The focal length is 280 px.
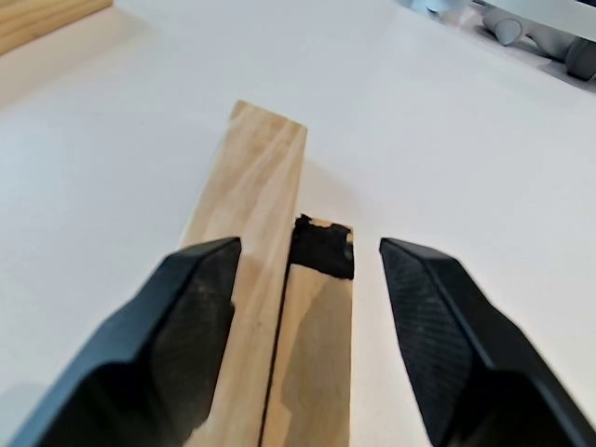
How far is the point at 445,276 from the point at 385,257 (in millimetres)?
31

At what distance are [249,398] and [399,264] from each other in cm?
5.7

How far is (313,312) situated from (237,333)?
2.7 cm

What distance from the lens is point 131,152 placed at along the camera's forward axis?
0.416ft

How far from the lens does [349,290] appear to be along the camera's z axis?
0.104 m

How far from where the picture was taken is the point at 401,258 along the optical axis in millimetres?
85

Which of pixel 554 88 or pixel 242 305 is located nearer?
pixel 242 305

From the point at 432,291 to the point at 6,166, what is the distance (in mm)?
157

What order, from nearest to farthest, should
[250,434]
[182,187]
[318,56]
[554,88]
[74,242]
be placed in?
[250,434] < [74,242] < [182,187] < [318,56] < [554,88]

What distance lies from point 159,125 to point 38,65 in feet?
0.224

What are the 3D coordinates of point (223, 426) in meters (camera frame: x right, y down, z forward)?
(-0.020, 0.048, 0.071)

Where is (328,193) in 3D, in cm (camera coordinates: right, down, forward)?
(1.2, -2.2, 14.2)

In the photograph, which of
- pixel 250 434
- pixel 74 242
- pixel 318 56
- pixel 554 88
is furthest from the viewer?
pixel 554 88

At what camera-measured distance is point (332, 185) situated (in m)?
0.145

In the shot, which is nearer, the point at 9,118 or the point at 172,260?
the point at 172,260

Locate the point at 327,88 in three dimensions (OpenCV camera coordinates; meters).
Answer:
(0.016, -0.101, 0.193)

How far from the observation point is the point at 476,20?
13.69 inches

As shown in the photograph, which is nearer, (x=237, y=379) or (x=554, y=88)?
(x=237, y=379)

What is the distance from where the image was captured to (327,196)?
14.1 centimetres

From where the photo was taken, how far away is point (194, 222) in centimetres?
9.7

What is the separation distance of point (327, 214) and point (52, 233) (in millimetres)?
106

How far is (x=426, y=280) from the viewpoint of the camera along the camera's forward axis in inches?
2.70

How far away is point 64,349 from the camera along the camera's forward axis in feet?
0.273
